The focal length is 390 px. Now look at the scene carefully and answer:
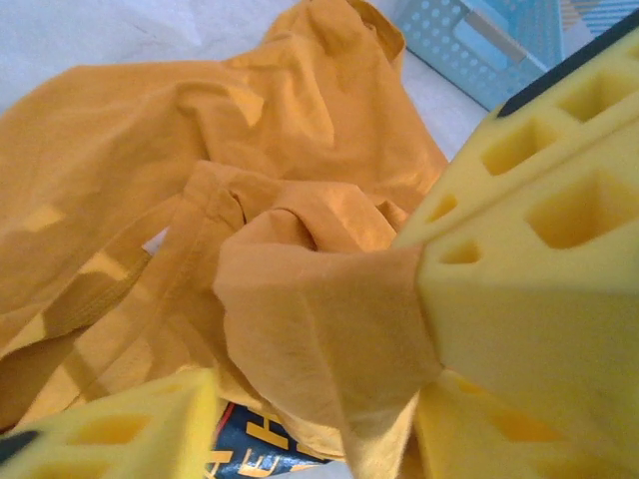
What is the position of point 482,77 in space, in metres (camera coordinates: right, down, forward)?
(0.204, -0.198, 0.471)

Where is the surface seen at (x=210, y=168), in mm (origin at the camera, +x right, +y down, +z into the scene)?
(-60, -42, 228)

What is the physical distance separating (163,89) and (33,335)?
0.165 m

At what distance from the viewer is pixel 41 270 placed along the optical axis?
0.635 feet

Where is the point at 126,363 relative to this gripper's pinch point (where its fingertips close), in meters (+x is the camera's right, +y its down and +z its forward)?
(-0.082, 0.018, 0.075)

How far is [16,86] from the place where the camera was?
243 millimetres

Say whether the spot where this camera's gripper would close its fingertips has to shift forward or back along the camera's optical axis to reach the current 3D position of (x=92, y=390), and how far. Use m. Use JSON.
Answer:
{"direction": "forward", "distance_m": 0.095}

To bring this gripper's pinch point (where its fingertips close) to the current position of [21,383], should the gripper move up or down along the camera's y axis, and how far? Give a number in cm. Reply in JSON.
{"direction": "down", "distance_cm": 3.0}

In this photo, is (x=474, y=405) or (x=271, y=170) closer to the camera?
(x=474, y=405)

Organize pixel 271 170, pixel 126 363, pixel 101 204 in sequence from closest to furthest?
pixel 126 363, pixel 101 204, pixel 271 170

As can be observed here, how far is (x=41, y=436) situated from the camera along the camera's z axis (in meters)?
0.063

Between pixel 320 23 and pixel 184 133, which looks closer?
pixel 184 133

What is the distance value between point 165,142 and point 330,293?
21.6cm

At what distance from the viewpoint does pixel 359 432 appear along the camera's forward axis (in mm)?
85

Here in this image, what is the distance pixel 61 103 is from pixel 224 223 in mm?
123

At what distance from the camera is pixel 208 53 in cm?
32.6

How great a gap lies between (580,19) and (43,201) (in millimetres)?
782

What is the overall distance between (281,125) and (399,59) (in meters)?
0.197

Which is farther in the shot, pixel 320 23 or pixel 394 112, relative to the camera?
pixel 320 23

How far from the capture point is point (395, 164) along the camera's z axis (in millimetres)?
311

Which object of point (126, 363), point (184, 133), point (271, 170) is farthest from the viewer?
point (271, 170)

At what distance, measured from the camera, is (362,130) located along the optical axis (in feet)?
1.113

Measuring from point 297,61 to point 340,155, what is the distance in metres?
0.085

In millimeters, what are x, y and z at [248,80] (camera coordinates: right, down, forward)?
(-52, -128, 310)

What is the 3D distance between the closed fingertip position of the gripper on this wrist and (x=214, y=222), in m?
0.146

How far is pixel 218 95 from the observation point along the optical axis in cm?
27.3

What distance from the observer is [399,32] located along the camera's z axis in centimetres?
42.3
